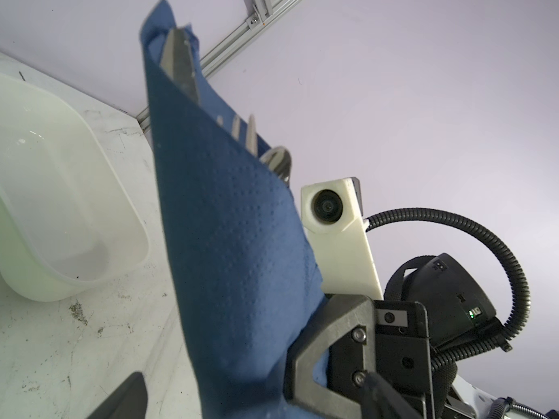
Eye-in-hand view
Pushing the white tray at pixel (44, 183) rightward: does that bring it nearer the image centre? Yes.
Would the part of the white tray at pixel (44, 183) survive a crop that discards the right half of the image? Yes.
